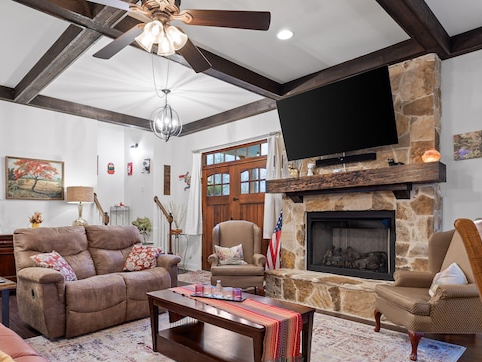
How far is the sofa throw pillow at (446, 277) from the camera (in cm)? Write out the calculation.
Opposite edges: (428, 292), (467, 278)
Real size ≈ 33.1 cm
Size in the image = √((467 − 428)² + (292 − 278)²) = 41 px
Focal length ≈ 340 px
Distance = focal length × real size ÷ size in the image = 340 × 33.1 ÷ 41 = 274.5 cm
